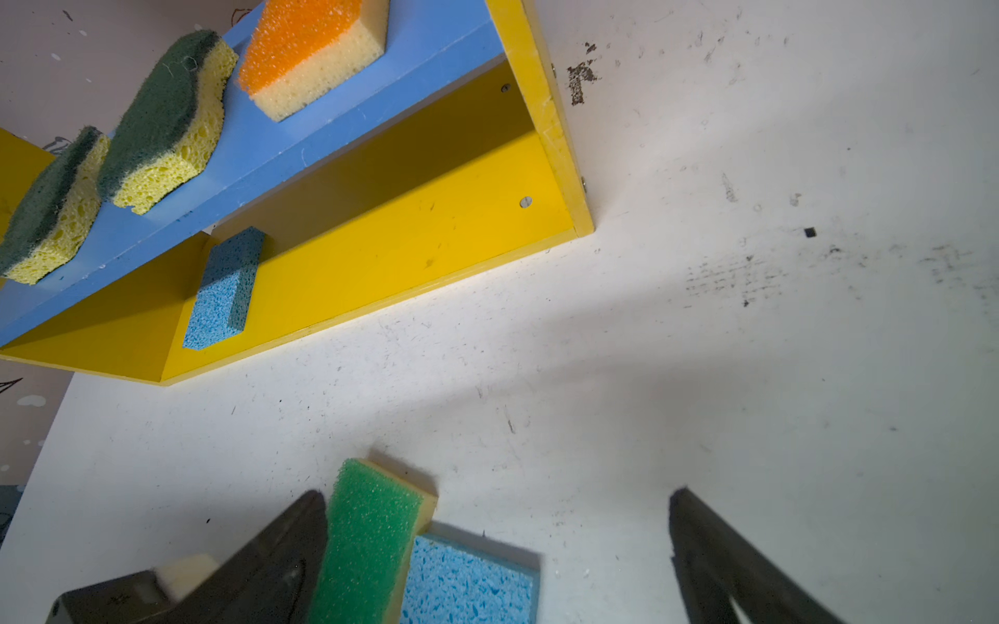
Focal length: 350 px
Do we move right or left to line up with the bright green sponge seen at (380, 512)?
left

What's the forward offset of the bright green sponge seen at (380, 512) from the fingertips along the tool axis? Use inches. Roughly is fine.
about 3 in

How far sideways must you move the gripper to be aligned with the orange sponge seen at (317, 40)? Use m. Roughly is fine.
left: 0.07 m

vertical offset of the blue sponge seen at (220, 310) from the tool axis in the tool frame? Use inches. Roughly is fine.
down: 3 in

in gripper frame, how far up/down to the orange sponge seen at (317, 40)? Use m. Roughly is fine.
up: 0.11 m

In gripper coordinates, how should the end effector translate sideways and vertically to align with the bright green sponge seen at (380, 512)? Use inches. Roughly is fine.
left: 3 in / down: 5 in

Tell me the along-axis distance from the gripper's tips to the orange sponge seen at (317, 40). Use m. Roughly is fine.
about 0.12 m

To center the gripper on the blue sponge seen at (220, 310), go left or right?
left

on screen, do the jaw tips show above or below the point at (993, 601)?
above

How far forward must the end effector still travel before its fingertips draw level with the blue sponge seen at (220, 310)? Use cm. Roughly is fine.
about 27 cm

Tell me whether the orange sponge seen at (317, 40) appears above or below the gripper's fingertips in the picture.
above

